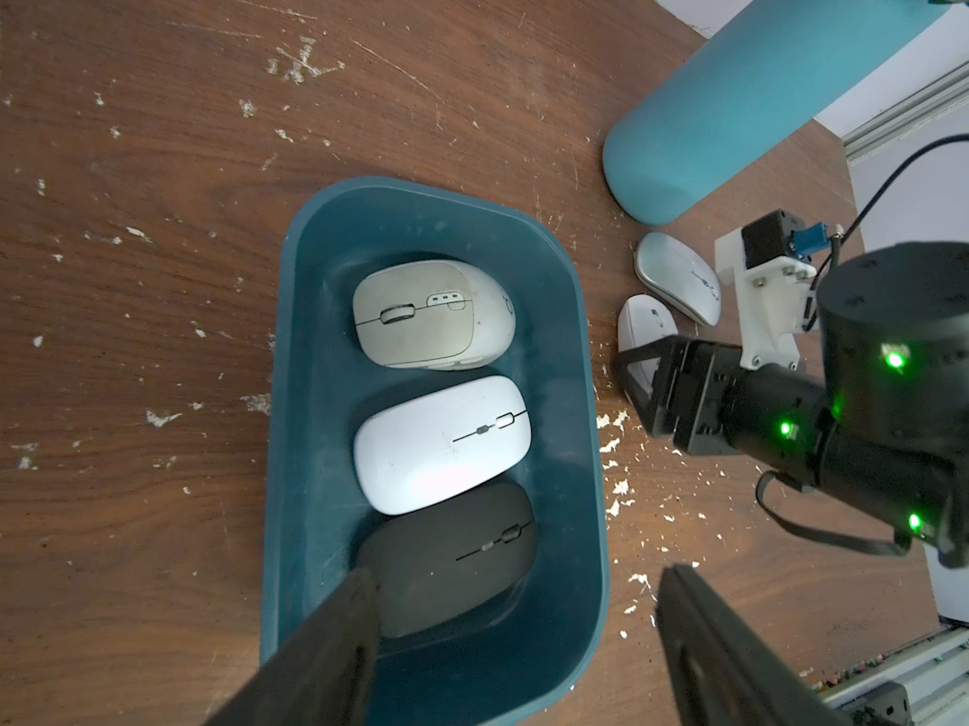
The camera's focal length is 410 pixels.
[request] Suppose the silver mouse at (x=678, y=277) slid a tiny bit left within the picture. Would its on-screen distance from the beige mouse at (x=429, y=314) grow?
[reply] No
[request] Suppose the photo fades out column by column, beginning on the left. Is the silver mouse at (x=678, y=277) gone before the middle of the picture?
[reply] No
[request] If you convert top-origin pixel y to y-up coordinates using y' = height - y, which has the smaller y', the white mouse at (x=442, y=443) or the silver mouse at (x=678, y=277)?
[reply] The white mouse
